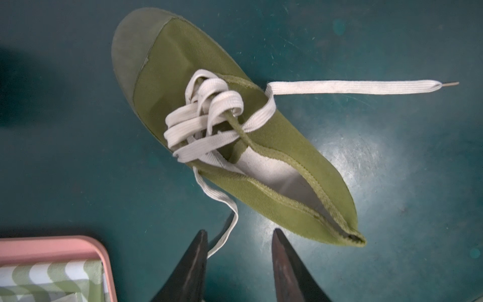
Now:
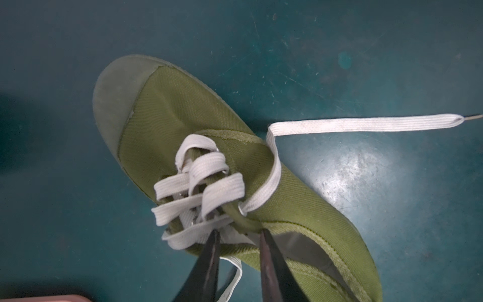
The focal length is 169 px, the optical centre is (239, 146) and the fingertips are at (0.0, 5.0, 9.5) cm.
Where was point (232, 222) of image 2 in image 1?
[233, 140]
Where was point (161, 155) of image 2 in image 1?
[170, 101]
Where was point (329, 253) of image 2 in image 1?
[314, 186]
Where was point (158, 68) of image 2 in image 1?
[171, 20]
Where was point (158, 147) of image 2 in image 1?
[169, 91]
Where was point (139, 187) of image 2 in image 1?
[150, 130]
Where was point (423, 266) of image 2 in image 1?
[399, 219]
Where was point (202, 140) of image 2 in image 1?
[209, 73]
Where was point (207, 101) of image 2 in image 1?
[213, 52]
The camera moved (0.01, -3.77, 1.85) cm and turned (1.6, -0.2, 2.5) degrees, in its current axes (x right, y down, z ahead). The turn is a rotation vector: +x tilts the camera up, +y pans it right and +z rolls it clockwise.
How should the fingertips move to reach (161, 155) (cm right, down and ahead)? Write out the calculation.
Same point in image 1: (170, 101)
Lens distortion: small, but non-square pixels can throw off triangulation
Depth ~ 14.7 cm
Right of the camera = (x - centre x) * depth / focal length = (161 - 239) * 14.7 / 169 = -6.8 cm
Down from the camera = (y - centre y) * depth / focal length = (155 - 146) * 14.7 / 169 = 0.8 cm
From the fingertips = (right, down, depth) - fingertips = (-6.8, 0.8, 14.7) - (0.0, 5.0, 9.5) = (-6.8, -4.2, 5.2) cm
Between the fingers? no
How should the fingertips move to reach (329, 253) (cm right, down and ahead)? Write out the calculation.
Same point in image 1: (314, 186)
Lens distortion: small
Corrected for the turn = (314, 186) rotated by (-1.6, 0.2, -2.5) degrees = (317, 188)
Shift in y = 188 - 253 = -65 px
Pixels from centre = 188 - 146 = 42 px
Depth = (focal length * move down - pixels from centre * move ahead) / shift = (169 * (-3.77) - 42 * 1.85) / (-65) = (-637.13 - 77.7) / (-65) = -714.83 / (-65) = 11.0 cm
Right of the camera ~ 5.9 cm
Down from the camera ~ 6.5 cm
From the fingertips = (right, down, depth) - fingertips = (5.9, 6.5, 11.0) - (0.0, 5.0, 9.5) = (5.9, 1.5, 1.5) cm
Between the fingers? no
